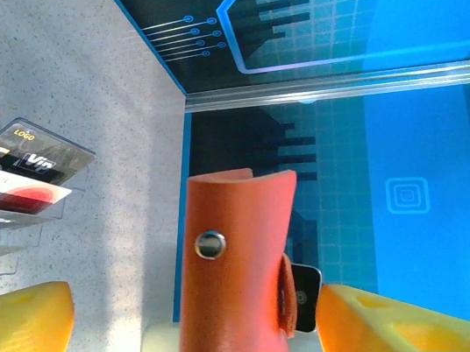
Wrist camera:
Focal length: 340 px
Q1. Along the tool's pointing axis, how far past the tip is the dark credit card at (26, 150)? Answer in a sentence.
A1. The dark credit card at (26, 150) lies ahead of the gripper tips, along the gripper axis, by 14.8cm.

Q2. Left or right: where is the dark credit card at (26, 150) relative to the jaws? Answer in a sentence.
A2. In this image, the dark credit card at (26, 150) sits on the gripper's left.

